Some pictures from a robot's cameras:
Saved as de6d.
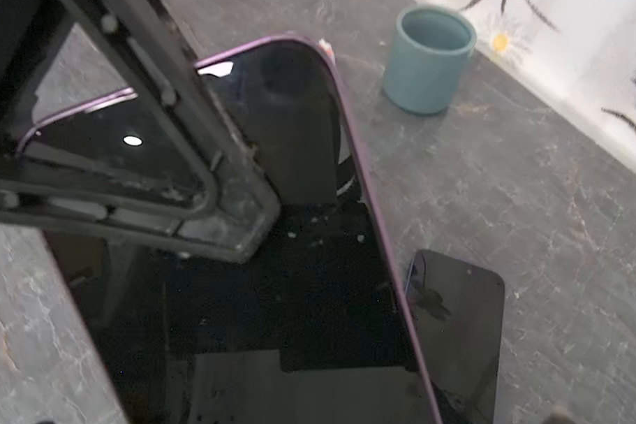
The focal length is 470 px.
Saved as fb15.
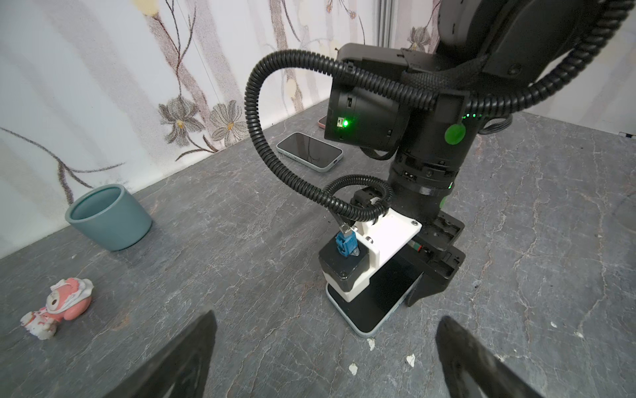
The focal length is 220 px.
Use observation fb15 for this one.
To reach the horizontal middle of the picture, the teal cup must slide right.
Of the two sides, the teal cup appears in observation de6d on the right.
